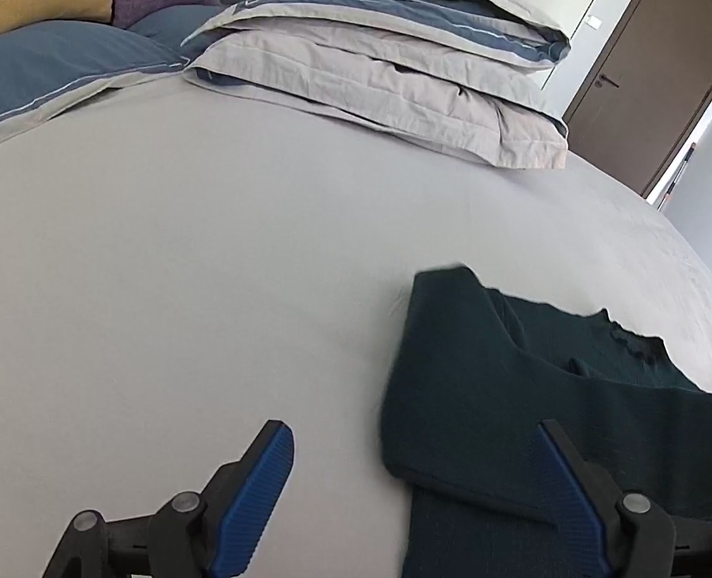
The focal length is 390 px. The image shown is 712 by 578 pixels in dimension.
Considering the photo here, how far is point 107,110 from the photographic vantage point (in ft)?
1.431

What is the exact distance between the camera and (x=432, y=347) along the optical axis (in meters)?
0.259

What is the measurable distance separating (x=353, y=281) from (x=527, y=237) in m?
0.294

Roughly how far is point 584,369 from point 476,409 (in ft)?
0.469

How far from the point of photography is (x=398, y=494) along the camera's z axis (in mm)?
190

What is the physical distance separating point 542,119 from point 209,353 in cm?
64.9

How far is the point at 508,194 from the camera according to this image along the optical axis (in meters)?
0.574

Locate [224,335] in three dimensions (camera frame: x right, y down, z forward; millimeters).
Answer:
(-85, 29, 237)

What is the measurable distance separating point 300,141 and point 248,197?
0.562ft

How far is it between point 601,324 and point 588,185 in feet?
2.255

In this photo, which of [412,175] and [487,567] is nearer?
[487,567]

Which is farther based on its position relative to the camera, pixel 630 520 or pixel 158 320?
pixel 158 320

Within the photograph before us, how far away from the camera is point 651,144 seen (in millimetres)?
2130

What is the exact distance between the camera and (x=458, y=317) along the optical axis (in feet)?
0.909

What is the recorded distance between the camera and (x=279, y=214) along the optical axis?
35.3 cm

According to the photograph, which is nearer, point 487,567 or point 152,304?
point 487,567

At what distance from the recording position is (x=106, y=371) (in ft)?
0.629

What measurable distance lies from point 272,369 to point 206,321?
5.6cm

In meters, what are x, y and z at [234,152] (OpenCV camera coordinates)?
(-0.145, -0.160, 0.421)

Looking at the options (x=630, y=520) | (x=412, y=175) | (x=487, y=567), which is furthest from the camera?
(x=412, y=175)

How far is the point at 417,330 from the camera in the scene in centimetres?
27.4

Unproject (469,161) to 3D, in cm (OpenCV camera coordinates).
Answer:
(19.3, -22.7, 63.2)

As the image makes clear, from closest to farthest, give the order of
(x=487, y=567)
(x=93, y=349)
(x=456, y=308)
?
(x=487, y=567), (x=93, y=349), (x=456, y=308)
